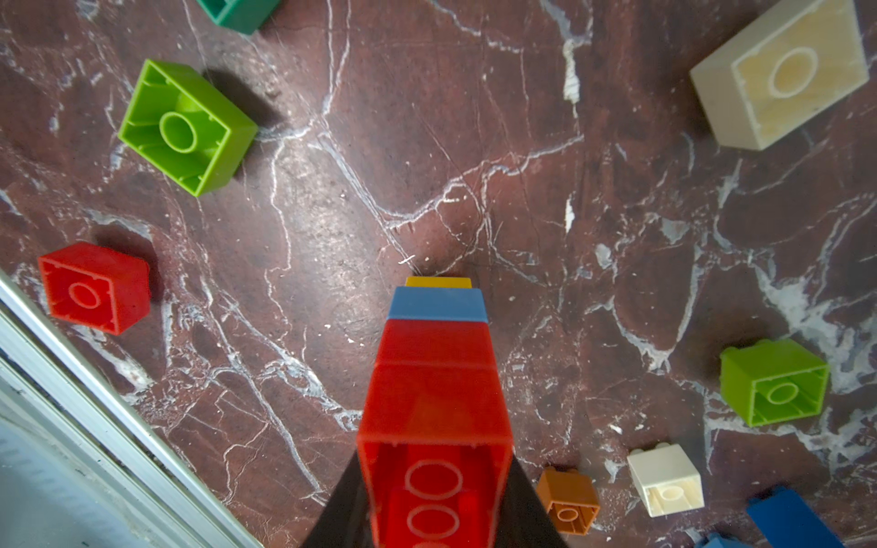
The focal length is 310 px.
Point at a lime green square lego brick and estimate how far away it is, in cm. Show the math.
Location: (184, 128)
Edges: (153, 164), (213, 87)
Apparent size = sqrt((213 - 153)**2 + (164 - 87)**2) = 98 px
Physical size ~ 3.6 cm
Depth = focal length * physical size / apparent size = 310 * 3.6 / 98 = 11.4 cm
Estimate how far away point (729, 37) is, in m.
0.114
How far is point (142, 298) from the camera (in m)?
0.161
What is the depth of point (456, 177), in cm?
13.8
